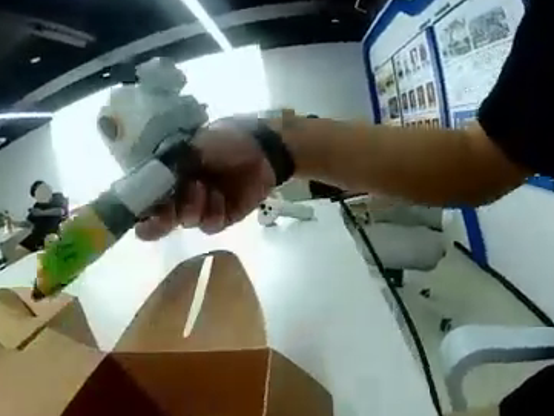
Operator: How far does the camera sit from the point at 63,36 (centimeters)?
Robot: 263.0 cm
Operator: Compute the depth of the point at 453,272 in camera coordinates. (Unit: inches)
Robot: 81.6 in
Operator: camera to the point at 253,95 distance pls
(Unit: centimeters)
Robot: 437.3 cm
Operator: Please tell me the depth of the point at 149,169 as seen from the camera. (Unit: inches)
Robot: 7.5 in
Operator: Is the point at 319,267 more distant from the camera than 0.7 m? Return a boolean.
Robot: false
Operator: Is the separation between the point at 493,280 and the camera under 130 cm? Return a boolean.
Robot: false
